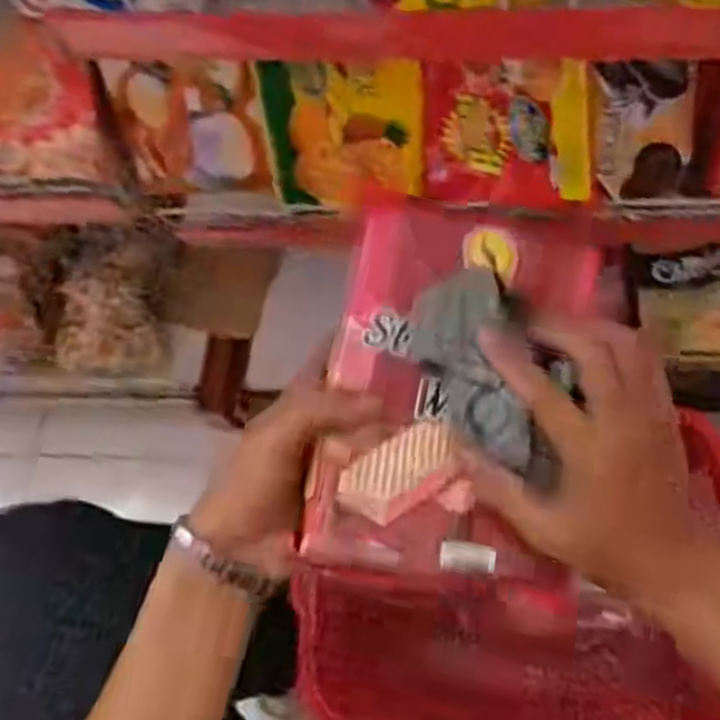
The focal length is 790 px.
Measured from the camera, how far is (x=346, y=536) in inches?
17.26

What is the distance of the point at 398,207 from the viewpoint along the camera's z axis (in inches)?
26.14

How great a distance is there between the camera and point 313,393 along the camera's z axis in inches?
17.70

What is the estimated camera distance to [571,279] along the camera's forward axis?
625 millimetres

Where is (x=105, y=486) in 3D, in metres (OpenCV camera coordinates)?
(-0.318, 0.147, 1.098)

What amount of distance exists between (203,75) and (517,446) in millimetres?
406

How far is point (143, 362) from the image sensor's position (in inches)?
39.09

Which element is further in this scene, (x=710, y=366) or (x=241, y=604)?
(x=710, y=366)

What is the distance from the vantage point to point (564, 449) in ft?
1.332

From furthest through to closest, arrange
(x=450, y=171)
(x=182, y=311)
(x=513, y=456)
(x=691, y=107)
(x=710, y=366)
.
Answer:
1. (x=182, y=311)
2. (x=710, y=366)
3. (x=450, y=171)
4. (x=691, y=107)
5. (x=513, y=456)

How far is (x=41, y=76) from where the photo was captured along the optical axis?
24.18 inches

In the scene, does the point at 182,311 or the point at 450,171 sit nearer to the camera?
the point at 450,171

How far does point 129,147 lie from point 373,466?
40.4 centimetres

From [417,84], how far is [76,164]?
0.303m

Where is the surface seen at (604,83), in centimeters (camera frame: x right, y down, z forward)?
(18.8, -21.0, 56.1)

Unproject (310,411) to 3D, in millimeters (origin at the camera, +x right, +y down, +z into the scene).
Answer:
(-25, 25, 448)

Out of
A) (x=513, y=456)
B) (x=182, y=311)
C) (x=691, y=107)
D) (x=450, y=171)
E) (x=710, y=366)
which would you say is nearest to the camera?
(x=513, y=456)

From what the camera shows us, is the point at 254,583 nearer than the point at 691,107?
Yes

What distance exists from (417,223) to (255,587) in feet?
1.097

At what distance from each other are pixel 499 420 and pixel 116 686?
0.734 feet

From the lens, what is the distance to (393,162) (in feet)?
2.081

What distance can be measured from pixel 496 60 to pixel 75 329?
1.996 feet

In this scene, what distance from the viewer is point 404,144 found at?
623mm
